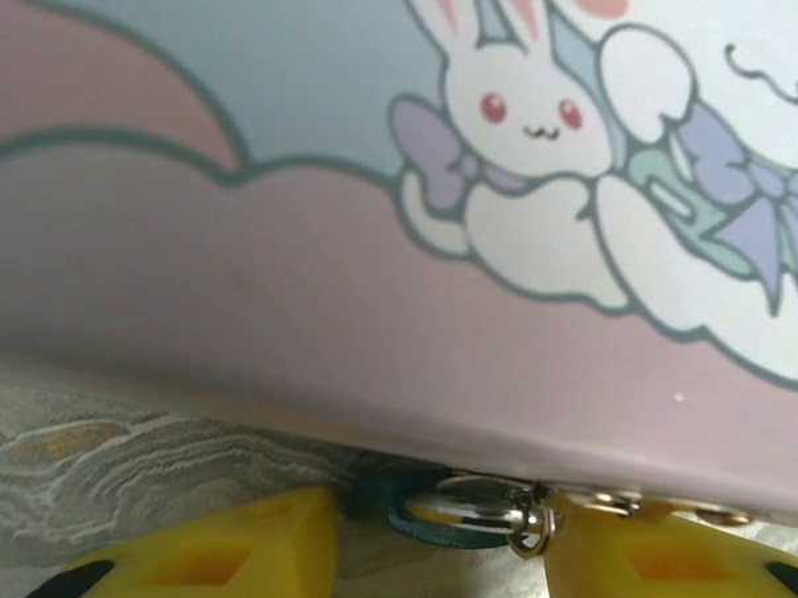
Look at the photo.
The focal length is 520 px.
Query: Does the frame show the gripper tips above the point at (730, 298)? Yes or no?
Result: No.
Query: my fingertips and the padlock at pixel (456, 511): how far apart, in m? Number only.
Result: 0.010
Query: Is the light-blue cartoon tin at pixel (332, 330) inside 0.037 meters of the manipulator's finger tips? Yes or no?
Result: No.
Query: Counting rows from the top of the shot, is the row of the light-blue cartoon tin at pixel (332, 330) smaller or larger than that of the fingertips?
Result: Smaller.
